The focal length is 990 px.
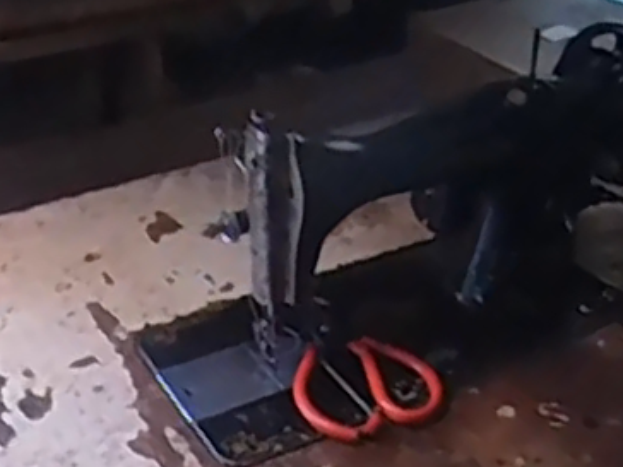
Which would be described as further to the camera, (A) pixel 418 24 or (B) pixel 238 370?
(A) pixel 418 24

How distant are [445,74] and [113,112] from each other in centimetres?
36.0

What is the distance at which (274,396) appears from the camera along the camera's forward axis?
0.710 meters

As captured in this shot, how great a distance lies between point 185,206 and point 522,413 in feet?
1.382

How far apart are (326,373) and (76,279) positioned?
24.9cm

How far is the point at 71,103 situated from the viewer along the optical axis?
3.450ft

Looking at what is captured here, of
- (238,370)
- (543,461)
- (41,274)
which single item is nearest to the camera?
(543,461)

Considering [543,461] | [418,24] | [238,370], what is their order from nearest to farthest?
[543,461] → [238,370] → [418,24]

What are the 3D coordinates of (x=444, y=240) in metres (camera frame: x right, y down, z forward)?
(0.113, 0.006, 0.843)

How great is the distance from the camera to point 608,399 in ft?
2.335

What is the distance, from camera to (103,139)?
3.523ft

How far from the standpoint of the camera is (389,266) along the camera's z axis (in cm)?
85.5

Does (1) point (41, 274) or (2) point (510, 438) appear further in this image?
(1) point (41, 274)

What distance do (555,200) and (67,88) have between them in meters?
0.537

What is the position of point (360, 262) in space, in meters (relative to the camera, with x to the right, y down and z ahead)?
(0.043, 0.026, 0.874)

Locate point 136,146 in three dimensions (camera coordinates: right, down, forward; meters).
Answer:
(-0.192, -0.096, 1.082)

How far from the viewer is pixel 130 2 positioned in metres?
1.025

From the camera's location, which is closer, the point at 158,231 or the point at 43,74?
the point at 158,231

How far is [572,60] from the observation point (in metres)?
0.823

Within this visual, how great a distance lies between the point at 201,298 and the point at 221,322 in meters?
0.040

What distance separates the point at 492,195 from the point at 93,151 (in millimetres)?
487

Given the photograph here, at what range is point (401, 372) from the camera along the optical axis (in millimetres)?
735

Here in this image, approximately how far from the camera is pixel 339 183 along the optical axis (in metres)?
0.691
